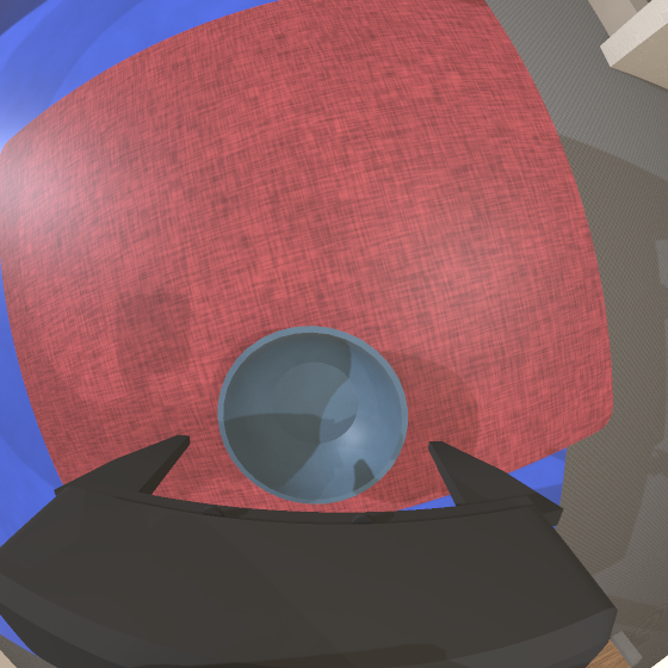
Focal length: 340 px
1. which direction should the robot hand go, and how much, to face the surface at (45, 215) straight on
[A] left by 20.3 cm / down by 12.1 cm
[B] right by 20.3 cm / down by 12.1 cm
[C] left by 20.3 cm / up by 12.1 cm
[D] right by 20.3 cm / up by 12.1 cm
C
2. Lining up with the surface at (115, 103) — what's the left/right and up/down move for the gripper?
[A] right by 14.7 cm / up by 20.0 cm
[B] left by 14.7 cm / down by 20.0 cm
[C] left by 14.7 cm / up by 20.0 cm
[D] right by 14.7 cm / down by 20.0 cm
C
3. From the wrist camera view, is the surface at (543, 248) on the gripper's left side?
[A] No
[B] Yes
A
4. Ignoring left-right and up-down, how far ahead of the fingers along the gripper's pointing direction is the bowl located at (313, 414)?
[A] 4.2 cm
[B] 6.1 cm
B
5. Where is the surface at (543, 248) vertically relative to where my hand is pointing, in the wrist camera image?
[A] up by 8.7 cm
[B] down by 8.7 cm
A
